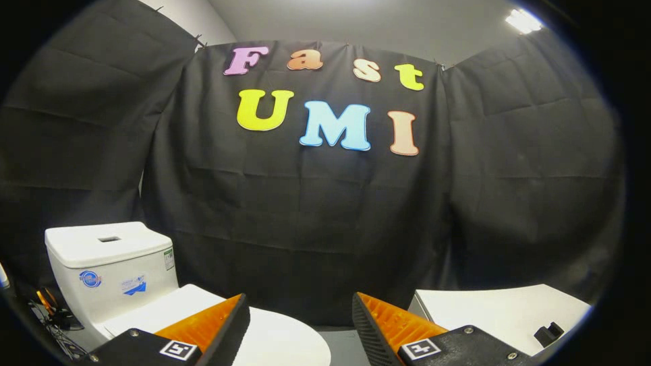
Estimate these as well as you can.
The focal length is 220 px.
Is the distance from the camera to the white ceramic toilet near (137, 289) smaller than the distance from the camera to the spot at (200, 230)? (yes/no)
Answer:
Yes
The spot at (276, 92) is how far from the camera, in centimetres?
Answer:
Approximately 114.6 centimetres
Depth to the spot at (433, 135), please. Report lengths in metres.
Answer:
Approximately 1.155 metres
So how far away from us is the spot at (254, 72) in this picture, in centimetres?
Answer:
Approximately 116.4 centimetres
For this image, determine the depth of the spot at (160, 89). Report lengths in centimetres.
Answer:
Approximately 95.2 centimetres
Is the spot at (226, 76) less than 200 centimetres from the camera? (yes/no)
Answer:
Yes
